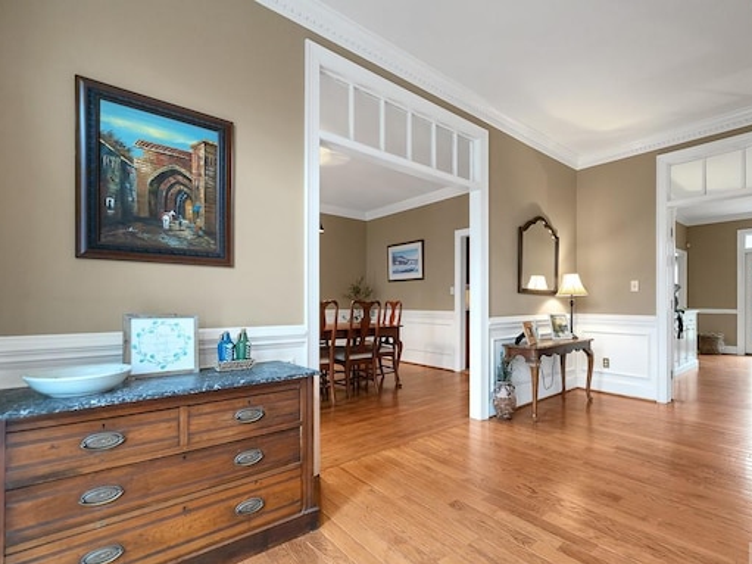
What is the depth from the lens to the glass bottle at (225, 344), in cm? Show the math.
Edges: (225, 330), (225, 361)
True span parallel to the image plane ≈ 14.8 cm
Span in the image = 361 - 330 = 31 px
Focal length ≈ 410 px
Depth = focal length * true span / span in the image = 410 * 14.8 / 31 = 195.7 cm
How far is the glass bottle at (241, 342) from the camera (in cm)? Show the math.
Edges: (242, 328), (242, 360)
True span parallel to the image plane ≈ 15.4 cm
Span in the image = 360 - 328 = 32 px
Depth = focal length * true span / span in the image = 410 * 15.4 / 32 = 197.3 cm
